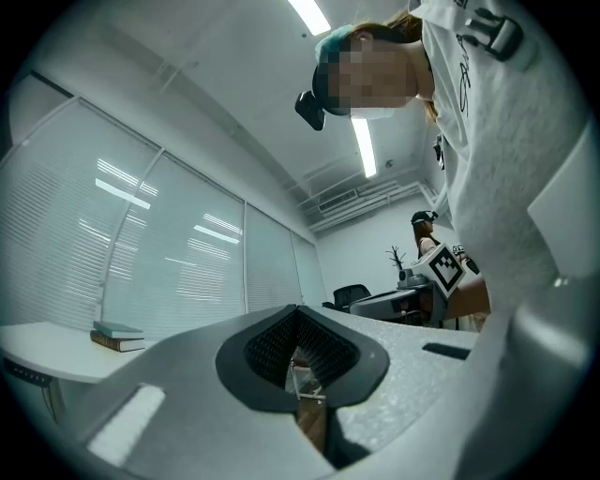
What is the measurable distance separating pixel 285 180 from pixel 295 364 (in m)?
3.130

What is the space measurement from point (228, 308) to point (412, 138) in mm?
3955

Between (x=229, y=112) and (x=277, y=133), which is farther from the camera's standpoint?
(x=277, y=133)

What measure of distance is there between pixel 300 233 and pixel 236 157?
186.1 centimetres

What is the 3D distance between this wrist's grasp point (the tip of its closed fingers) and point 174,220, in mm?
1266

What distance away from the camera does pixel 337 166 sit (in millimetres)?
2719

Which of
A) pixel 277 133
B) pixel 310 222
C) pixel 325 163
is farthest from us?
pixel 310 222

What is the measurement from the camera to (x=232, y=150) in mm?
1839

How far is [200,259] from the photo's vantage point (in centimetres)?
100.2

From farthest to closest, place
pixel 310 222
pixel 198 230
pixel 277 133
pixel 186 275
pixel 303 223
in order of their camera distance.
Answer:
pixel 310 222
pixel 303 223
pixel 277 133
pixel 198 230
pixel 186 275

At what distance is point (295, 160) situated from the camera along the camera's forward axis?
2493 mm

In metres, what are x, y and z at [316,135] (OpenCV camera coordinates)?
(0.305, -1.701, 2.102)

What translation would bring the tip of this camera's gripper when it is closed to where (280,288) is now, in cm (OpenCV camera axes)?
(-23.5, 62.7, 164.0)

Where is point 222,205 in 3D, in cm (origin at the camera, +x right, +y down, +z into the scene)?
(-82.0, -32.3, 141.2)

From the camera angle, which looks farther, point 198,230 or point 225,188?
point 225,188

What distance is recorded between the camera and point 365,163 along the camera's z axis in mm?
2045

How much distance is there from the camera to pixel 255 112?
1604mm

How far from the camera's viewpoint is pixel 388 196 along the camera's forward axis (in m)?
2.821

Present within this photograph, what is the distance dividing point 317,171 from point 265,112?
148.3 centimetres

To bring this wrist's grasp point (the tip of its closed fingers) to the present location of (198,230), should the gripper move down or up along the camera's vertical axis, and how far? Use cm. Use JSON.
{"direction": "up", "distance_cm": 10.0}

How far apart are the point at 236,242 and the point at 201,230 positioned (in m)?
0.399

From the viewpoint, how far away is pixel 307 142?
219.6 cm

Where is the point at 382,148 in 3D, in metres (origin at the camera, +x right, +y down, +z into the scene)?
(1.634, -1.704, 2.279)

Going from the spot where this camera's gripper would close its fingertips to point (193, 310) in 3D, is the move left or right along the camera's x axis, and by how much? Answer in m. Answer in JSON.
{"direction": "left", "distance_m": 0.748}

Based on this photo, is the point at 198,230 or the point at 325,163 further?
the point at 325,163

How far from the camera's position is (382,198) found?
2868 mm

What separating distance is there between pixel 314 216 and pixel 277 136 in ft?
7.127
